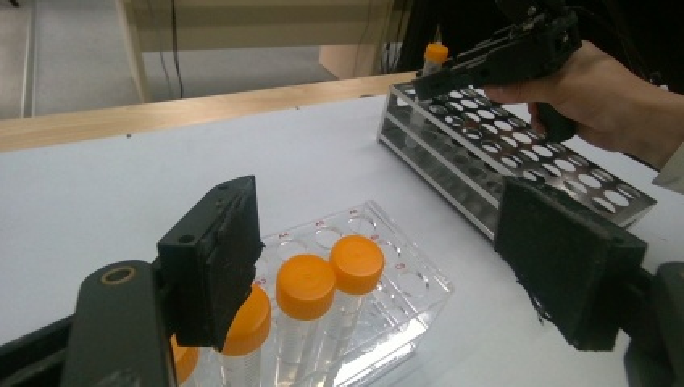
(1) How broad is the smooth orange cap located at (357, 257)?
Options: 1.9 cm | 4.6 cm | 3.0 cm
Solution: 1.9 cm
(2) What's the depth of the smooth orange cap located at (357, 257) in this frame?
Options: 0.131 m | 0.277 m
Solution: 0.131 m
